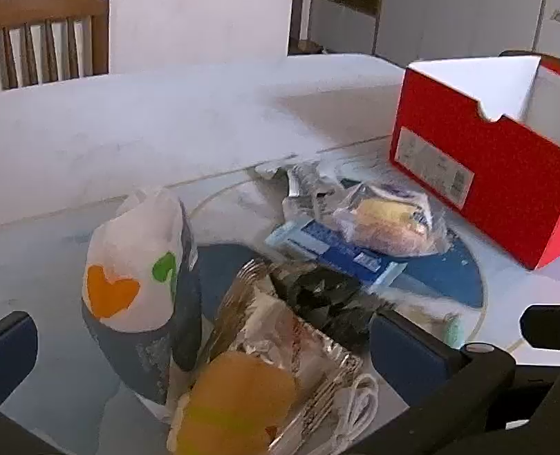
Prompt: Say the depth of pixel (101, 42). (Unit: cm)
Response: 113.8 centimetres

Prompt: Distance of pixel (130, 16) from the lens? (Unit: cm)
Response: 118.5 centimetres

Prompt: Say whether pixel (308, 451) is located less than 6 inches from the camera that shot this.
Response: no

